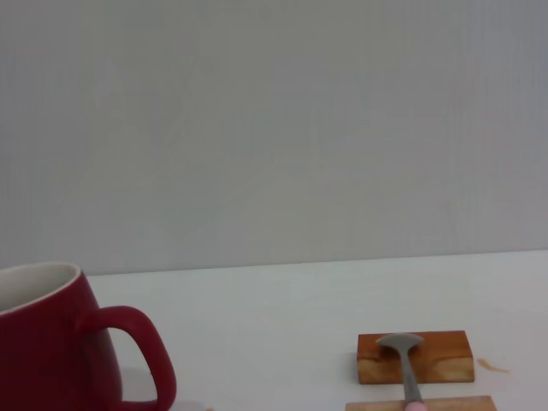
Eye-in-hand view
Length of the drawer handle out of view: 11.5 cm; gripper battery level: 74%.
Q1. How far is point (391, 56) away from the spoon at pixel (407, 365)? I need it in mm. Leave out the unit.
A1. 263

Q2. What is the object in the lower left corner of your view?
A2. It is a dark red mug with a pale inside.

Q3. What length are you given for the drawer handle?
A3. 11.5 cm

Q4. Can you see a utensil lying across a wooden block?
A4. Yes, a utensil with a metal head is resting on a wooden block.

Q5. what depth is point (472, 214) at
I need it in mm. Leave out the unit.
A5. 457

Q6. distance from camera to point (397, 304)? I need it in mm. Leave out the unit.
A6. 389

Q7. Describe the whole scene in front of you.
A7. A dark red mug with its handle facing right stands at the left on a white surface. At the lower right, a spoon-like utensil with a metal head and a bit of pink rests on wooden blocks. A plain pale wall fills the background.

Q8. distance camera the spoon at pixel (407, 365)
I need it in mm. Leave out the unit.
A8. 263

